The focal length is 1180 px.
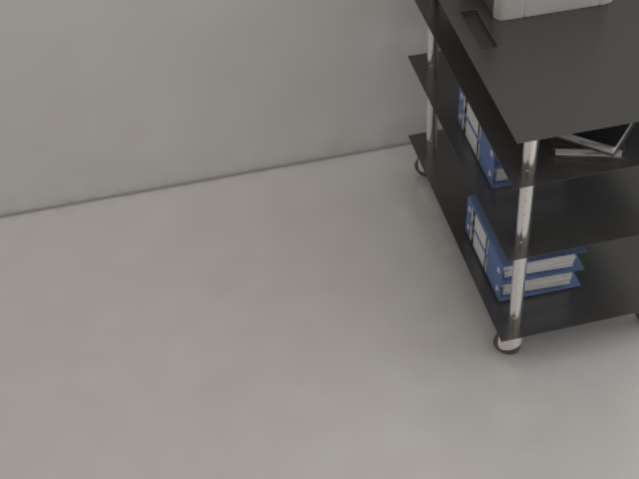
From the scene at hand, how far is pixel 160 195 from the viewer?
408 cm

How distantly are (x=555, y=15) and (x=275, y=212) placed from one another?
122 centimetres

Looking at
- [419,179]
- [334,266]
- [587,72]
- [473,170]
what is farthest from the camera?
[419,179]

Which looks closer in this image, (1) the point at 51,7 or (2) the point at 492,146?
(2) the point at 492,146

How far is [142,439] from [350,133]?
1374 mm

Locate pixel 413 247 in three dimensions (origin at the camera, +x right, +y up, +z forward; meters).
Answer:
(0.31, -0.03, 3.83)

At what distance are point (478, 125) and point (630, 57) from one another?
0.48m

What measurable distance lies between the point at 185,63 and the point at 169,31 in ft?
0.41

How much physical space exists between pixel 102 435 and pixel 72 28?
1225 mm

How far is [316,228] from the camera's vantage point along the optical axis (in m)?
3.92

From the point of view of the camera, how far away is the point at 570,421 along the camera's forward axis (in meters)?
3.27

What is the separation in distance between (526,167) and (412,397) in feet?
2.63

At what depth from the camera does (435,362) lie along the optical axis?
3.46 m

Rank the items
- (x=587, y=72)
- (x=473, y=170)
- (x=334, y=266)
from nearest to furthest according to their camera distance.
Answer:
1. (x=587, y=72)
2. (x=473, y=170)
3. (x=334, y=266)

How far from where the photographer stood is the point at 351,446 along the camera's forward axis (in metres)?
3.26

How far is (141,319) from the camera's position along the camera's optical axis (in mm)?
3663

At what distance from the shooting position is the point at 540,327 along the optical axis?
132 inches

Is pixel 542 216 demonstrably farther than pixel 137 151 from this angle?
No

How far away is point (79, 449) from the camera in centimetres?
331

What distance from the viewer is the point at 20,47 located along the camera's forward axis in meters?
3.65

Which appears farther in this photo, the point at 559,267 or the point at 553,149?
the point at 559,267

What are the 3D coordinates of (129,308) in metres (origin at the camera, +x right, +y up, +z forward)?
(-0.58, -0.22, 3.70)

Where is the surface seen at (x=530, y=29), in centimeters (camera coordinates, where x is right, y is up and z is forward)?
(57, 57, 319)
